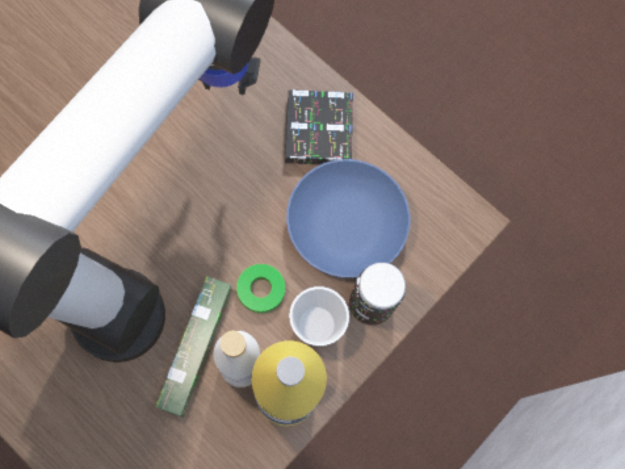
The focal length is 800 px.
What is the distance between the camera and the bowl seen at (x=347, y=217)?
around 122.8 centimeters

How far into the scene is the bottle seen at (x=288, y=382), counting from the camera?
around 85.0 centimeters

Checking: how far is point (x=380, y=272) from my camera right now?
around 107.7 centimeters

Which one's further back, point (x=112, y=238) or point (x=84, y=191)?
point (x=112, y=238)

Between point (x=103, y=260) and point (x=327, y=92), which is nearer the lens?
point (x=103, y=260)

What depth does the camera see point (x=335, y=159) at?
around 123.1 centimeters

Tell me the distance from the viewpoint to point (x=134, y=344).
around 112.8 centimeters

